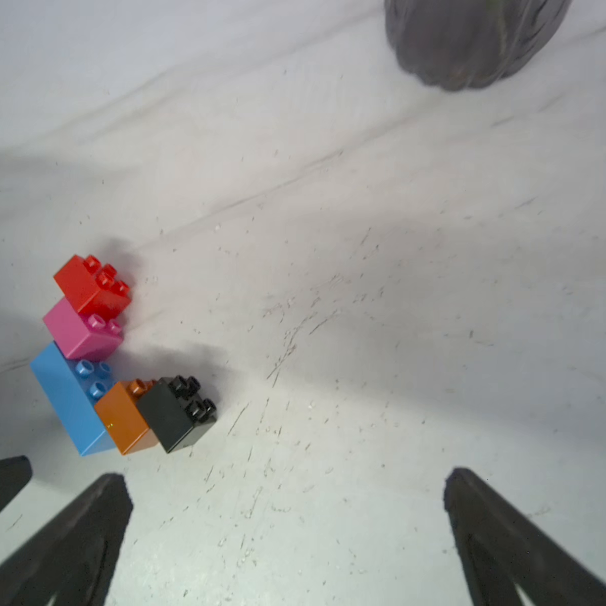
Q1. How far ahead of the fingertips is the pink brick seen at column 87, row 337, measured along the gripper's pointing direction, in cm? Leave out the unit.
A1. 10.3

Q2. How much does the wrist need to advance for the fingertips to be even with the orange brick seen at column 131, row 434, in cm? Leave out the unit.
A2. 6.6

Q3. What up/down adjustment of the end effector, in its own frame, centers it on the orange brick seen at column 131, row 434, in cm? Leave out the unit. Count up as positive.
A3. -5.2

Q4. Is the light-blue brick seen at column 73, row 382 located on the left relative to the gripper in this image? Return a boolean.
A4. true

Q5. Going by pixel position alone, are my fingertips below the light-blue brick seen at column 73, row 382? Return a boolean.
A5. true

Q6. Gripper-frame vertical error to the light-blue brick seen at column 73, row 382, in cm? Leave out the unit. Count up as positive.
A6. -3.8

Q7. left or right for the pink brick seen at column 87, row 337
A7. left

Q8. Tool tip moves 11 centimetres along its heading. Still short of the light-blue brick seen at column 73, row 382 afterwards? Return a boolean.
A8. false

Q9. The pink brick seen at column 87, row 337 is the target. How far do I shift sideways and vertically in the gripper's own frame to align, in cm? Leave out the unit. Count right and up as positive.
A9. -11.4, -2.0

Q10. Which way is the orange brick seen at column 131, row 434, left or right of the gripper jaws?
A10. left

